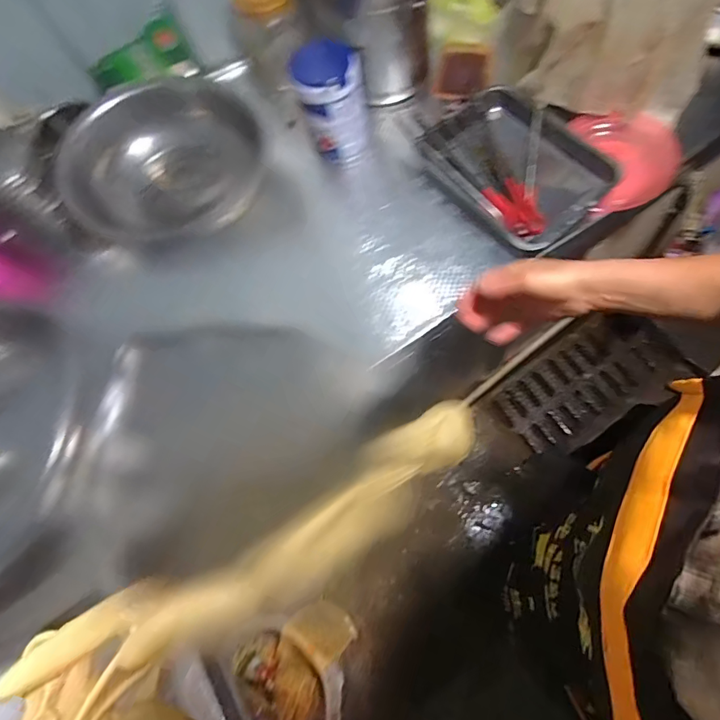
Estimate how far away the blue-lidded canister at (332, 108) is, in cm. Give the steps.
Edges: (320, 37), (338, 163)
Real size ≈ 24.7 cm
Size in pixels = √((338 - 320)² + (163 - 37)²) = 127 px
Focal length ≈ 460 px
Distance from the camera = focal length · real size / size in pixels = 460 · 24.7 / 127 = 89.5 cm
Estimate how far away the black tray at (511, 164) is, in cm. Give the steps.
Edges: (440, 118), (582, 230)
Real size ≈ 34.8 cm
Size in pixels = √((582 - 440)² + (230 - 118)²) = 181 px
Distance from the camera = focal length · real size / size in pixels = 460 · 34.8 / 181 = 88.4 cm
